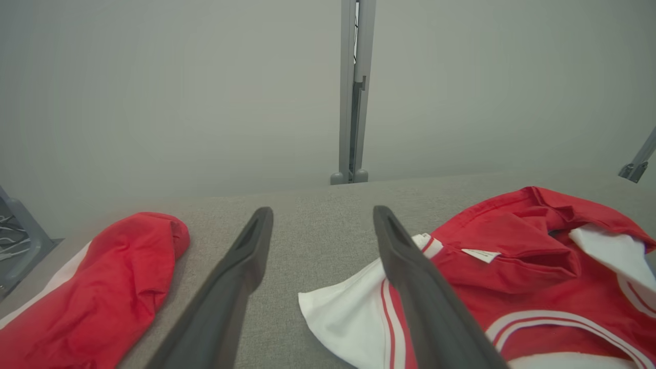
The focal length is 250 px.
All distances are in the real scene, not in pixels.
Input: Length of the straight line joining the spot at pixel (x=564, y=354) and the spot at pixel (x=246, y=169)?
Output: 702 mm.
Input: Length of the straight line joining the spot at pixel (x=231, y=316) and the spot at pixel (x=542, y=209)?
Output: 391 mm.
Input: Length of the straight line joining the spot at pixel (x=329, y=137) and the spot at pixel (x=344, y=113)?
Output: 75 mm.
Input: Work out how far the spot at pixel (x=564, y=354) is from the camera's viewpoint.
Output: 201 mm.
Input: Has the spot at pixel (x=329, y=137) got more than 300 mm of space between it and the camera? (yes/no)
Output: Yes.
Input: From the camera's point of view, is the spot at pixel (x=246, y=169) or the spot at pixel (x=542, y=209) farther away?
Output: The spot at pixel (x=246, y=169).
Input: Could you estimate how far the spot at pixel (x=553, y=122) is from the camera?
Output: 734 mm.
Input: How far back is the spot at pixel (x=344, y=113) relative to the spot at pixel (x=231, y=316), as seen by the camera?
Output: 597 mm.
